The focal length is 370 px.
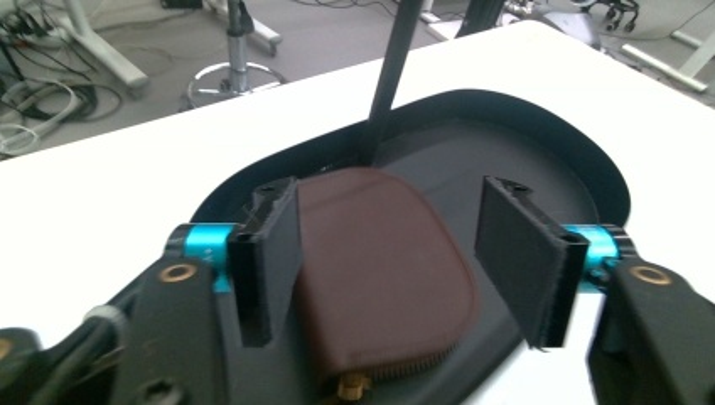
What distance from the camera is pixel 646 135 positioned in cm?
35.1

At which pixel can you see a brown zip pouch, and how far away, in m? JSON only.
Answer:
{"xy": [380, 272], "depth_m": 0.167}

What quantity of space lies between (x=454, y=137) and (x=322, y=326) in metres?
0.20

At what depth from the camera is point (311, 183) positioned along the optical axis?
199 mm

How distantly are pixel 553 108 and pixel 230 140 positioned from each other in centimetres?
30.2

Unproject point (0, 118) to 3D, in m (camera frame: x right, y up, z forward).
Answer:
(-1.046, 0.245, 1.068)

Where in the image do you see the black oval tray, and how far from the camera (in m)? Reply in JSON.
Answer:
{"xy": [592, 161], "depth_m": 0.268}

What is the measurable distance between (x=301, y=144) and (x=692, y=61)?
2816mm

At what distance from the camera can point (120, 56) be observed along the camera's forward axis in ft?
4.15

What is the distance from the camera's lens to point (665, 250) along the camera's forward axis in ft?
0.83

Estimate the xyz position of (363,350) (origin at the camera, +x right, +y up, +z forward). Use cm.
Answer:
(0.2, -5.7, 14.2)

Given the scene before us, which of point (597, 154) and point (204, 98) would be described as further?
point (204, 98)

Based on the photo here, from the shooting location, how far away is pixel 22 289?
0.549 ft

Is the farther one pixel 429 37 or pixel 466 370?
pixel 429 37

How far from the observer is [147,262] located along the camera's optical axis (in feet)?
0.61

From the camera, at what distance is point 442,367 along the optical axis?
0.16m

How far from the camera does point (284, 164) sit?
0.21 m

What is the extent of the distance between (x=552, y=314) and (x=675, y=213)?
0.945 feet

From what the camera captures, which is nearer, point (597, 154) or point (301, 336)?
point (301, 336)
